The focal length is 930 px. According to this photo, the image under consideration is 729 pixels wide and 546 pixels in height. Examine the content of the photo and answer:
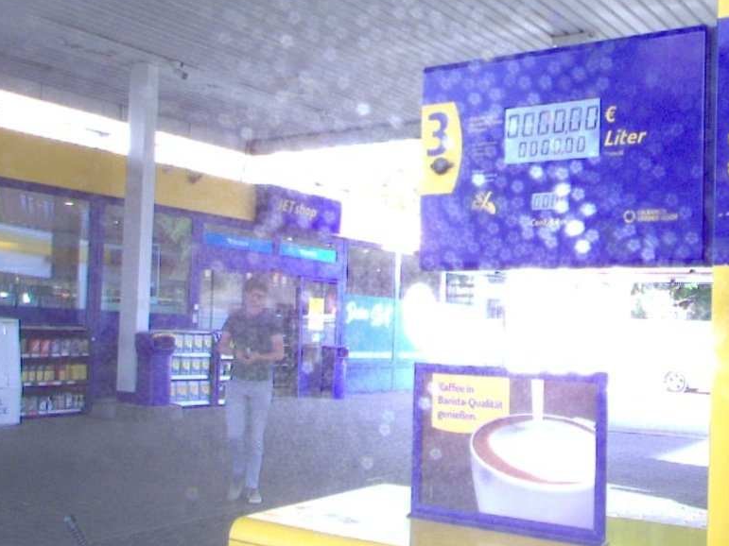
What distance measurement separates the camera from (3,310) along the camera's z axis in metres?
11.9

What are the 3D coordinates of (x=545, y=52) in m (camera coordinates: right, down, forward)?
(0.29, -0.34, 1.49)

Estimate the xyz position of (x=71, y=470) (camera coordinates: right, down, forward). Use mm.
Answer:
(-2692, 1762, 8635)

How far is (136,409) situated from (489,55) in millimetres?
11135

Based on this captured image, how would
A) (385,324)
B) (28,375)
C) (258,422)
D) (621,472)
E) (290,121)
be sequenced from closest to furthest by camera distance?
(258,422), (621,472), (28,375), (290,121), (385,324)

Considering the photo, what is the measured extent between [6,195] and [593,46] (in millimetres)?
13257

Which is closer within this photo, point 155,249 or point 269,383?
point 269,383

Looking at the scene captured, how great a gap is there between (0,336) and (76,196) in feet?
8.49

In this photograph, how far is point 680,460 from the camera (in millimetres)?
10951

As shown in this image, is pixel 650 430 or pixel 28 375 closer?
pixel 28 375

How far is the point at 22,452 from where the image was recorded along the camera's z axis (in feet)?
30.6

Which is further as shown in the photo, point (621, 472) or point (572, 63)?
point (621, 472)

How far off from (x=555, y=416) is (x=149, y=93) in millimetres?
8644

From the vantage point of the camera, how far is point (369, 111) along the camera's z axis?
15.0 m

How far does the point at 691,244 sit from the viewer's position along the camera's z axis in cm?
122

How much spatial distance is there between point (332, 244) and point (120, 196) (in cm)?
532

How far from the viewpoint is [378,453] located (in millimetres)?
10735

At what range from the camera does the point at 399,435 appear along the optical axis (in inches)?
481

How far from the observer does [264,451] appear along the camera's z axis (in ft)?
25.9

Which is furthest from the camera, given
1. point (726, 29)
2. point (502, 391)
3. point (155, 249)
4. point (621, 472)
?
point (502, 391)

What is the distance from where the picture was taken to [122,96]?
1475 cm

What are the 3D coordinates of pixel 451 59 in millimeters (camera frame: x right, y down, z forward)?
(142, -332, 1502)

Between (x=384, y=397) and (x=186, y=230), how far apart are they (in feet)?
15.7
